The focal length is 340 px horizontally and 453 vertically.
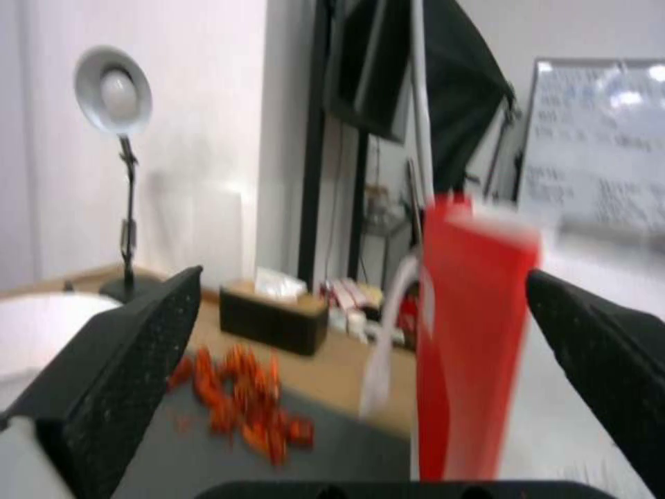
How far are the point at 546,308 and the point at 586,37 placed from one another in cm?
266.8

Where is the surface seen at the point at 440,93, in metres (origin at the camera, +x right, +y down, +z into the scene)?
(0.380, -0.417, 1.184)

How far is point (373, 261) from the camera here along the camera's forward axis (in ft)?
6.094

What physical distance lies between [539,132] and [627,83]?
459 mm

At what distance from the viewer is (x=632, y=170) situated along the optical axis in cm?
193.5

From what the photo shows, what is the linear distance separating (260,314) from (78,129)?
83.6cm

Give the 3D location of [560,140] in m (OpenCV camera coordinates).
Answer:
(1.403, -0.515, 2.058)

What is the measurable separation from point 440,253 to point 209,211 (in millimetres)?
766

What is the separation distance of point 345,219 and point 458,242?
1150mm

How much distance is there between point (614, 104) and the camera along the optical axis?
193.6cm

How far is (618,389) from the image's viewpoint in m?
0.074

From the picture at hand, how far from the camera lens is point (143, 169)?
0.987 metres

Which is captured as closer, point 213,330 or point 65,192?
point 213,330

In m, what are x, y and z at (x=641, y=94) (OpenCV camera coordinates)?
(1.741, -0.666, 1.883)

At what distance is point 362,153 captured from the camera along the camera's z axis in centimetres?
136.7

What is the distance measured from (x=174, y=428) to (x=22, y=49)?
1.189m

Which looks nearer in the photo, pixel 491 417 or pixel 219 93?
pixel 491 417

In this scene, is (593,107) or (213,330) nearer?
(213,330)

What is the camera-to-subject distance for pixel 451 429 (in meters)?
0.202

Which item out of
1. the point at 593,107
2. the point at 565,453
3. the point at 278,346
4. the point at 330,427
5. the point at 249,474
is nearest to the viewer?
the point at 565,453

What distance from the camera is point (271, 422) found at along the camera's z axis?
1.604 ft

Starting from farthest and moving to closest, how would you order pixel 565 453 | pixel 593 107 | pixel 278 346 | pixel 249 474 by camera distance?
pixel 593 107
pixel 278 346
pixel 249 474
pixel 565 453

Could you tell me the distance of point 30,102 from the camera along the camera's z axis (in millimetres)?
1116
